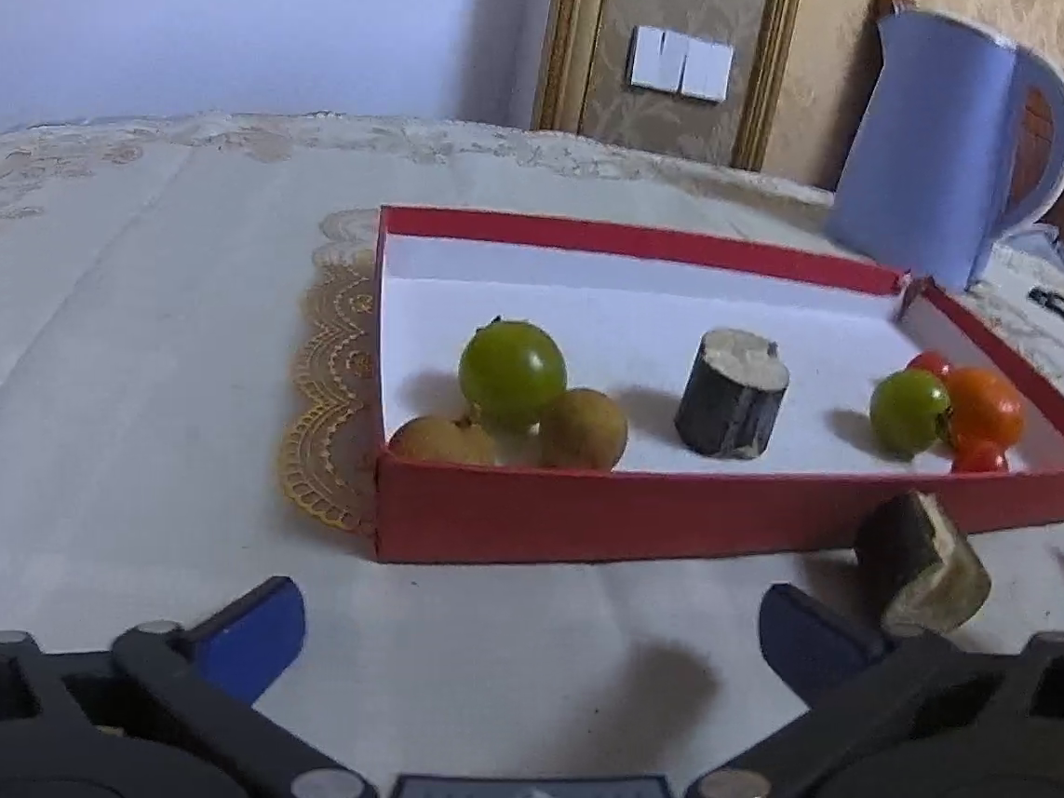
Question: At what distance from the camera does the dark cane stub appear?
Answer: 22.2 cm

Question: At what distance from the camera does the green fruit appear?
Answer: 21.4 cm

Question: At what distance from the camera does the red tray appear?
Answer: 17.8 cm

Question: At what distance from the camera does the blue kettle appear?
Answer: 45.8 cm

